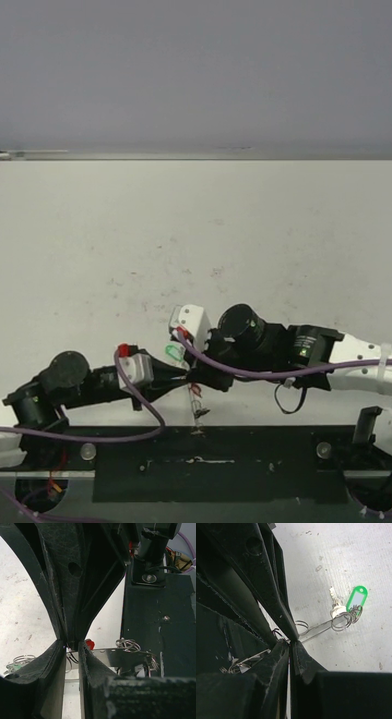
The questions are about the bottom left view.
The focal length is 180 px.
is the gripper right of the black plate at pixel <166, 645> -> no
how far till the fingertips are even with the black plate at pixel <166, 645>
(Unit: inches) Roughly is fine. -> 3 in
